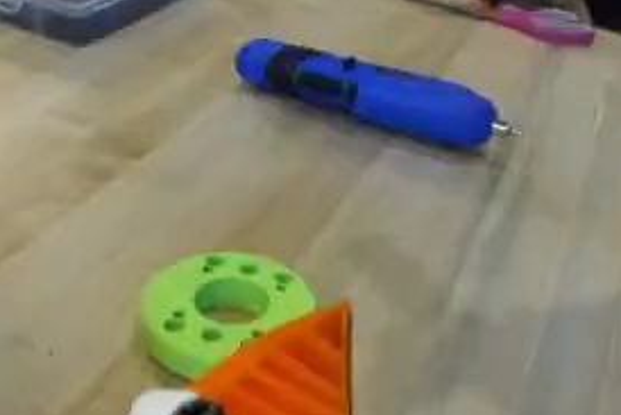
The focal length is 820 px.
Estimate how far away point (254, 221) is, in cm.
50.9
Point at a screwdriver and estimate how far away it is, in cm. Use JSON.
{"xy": [370, 94], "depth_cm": 60.8}
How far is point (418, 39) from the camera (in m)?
0.792
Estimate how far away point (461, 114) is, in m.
0.591
